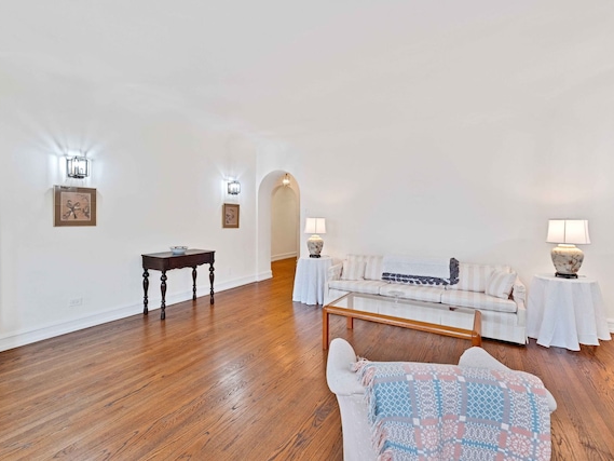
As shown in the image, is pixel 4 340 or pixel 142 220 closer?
pixel 4 340

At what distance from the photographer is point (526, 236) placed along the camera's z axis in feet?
13.5

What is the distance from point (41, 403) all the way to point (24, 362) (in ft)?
2.83

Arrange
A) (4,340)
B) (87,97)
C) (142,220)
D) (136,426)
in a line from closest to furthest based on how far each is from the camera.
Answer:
(136,426) → (4,340) → (87,97) → (142,220)

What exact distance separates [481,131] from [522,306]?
2.30 m

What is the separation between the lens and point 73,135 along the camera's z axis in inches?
133

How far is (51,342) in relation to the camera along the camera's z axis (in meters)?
3.06

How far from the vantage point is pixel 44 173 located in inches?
124

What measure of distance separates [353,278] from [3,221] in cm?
394

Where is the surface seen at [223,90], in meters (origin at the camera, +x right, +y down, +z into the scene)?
(-0.91, -1.54, 3.46)

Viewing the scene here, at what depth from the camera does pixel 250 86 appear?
338 centimetres

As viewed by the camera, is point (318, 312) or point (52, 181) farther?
point (318, 312)

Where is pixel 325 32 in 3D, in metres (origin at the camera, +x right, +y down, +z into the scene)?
(0.14, -1.49, 2.41)

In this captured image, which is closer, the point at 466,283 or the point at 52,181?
the point at 52,181

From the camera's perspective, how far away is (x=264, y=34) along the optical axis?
242cm

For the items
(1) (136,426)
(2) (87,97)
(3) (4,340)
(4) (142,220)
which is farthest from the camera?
(4) (142,220)

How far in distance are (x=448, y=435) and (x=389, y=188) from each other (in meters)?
4.19

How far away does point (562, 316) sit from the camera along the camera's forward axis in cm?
323

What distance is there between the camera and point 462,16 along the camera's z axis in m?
2.24

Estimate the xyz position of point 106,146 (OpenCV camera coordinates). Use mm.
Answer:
(-2383, -998, 3689)

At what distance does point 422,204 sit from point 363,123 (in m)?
1.45

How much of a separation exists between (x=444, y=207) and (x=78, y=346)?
15.3ft

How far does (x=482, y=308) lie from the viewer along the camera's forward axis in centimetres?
342
